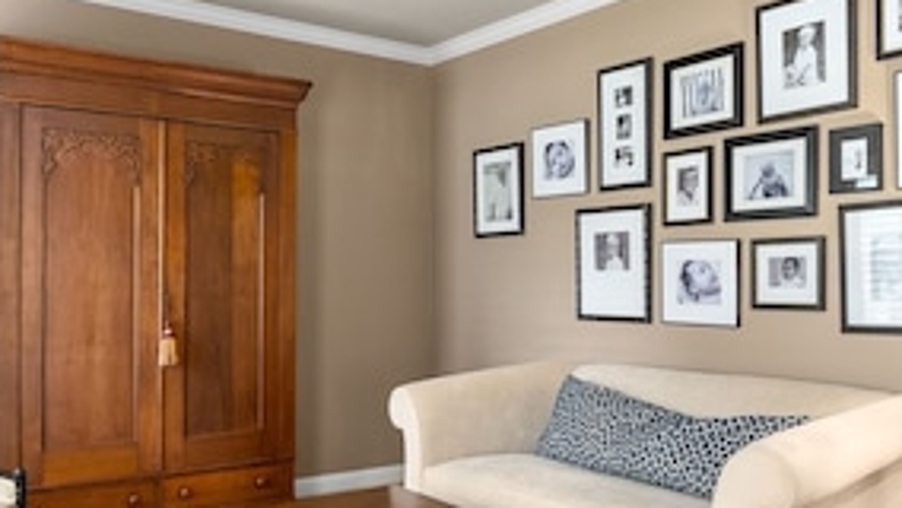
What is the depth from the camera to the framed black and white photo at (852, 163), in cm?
340.8
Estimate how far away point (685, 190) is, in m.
4.025
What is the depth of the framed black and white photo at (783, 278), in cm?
362.1
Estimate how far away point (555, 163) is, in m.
4.680
